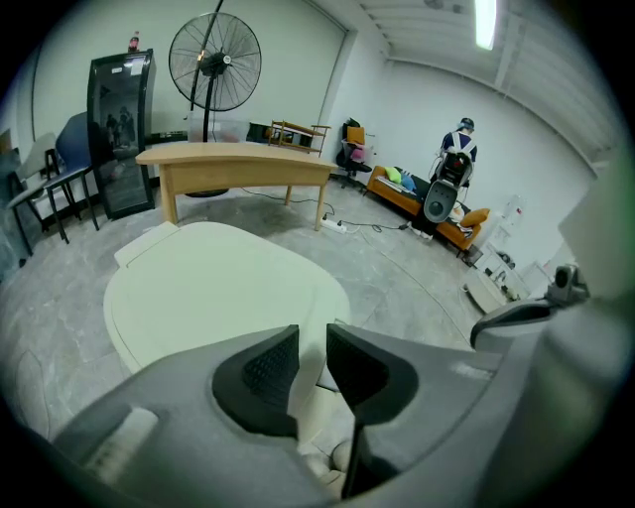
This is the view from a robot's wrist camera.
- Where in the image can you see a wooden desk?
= x=238, y=160
